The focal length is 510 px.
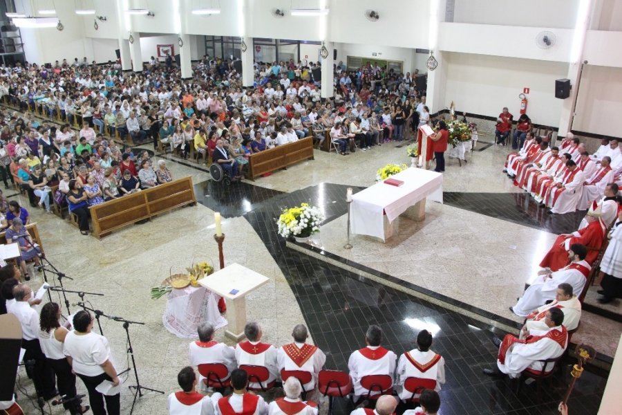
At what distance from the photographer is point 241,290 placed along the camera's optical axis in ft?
19.7

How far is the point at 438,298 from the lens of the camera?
7055 mm

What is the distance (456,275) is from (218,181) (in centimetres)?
633

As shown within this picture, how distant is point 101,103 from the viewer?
52.8 feet

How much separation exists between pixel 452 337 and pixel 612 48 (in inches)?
375

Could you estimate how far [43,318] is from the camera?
471 centimetres

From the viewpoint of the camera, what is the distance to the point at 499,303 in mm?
6941

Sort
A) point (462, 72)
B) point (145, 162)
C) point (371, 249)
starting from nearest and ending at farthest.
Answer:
point (371, 249) < point (145, 162) < point (462, 72)

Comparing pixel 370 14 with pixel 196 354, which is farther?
pixel 370 14

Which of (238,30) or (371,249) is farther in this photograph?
(238,30)

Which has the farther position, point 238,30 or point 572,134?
point 238,30

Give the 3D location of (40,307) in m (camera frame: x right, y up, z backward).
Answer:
(-3.75, -1.39, -7.05)

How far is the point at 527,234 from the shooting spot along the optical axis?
8984 millimetres

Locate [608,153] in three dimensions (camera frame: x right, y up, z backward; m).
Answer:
(6.93, 1.25, -11.84)

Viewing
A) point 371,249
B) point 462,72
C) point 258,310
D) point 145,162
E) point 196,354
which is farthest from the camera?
point 462,72

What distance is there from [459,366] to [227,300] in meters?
2.83

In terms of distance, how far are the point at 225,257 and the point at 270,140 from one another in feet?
17.2

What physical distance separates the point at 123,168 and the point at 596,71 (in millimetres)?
11820

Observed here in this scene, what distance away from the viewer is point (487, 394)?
5.48m

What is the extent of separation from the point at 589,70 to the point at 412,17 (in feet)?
17.6

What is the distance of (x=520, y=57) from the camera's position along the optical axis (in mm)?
14234

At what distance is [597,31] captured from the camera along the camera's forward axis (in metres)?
12.3

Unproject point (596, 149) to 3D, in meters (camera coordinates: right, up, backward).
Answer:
(7.52, 1.54, -13.38)
